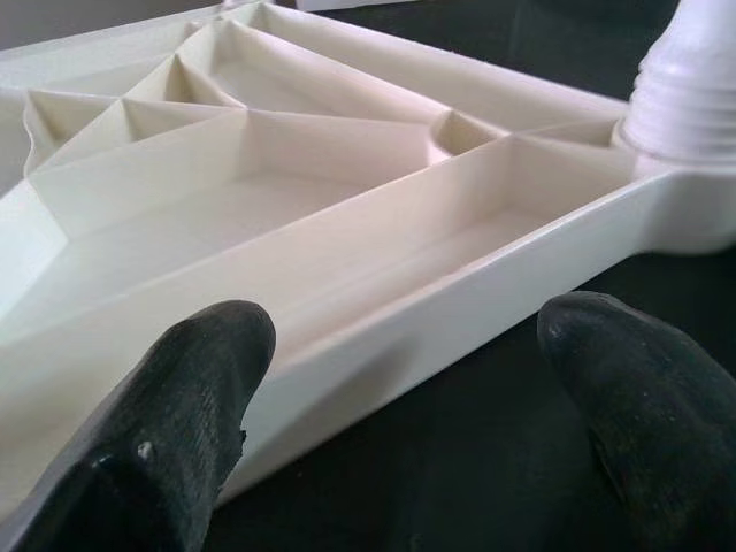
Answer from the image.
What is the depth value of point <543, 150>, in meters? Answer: 0.174 m
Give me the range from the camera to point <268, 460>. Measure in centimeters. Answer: 11.0 cm
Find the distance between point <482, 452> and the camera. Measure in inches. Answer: 4.5 in
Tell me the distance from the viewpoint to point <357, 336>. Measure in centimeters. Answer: 10.7 cm
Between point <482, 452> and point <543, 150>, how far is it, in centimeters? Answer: 11.5 cm
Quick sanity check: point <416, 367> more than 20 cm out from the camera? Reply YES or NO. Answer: NO
